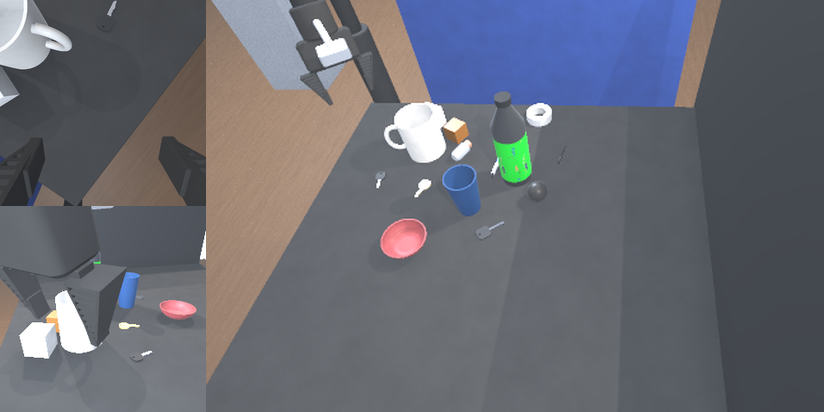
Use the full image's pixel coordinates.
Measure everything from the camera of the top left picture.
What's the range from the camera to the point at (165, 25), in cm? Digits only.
24.4

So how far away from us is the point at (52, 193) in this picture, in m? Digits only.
1.147

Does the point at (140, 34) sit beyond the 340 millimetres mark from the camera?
No

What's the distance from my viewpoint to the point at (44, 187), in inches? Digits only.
44.7

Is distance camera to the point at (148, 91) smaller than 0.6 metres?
Yes

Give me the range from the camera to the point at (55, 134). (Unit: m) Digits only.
0.243

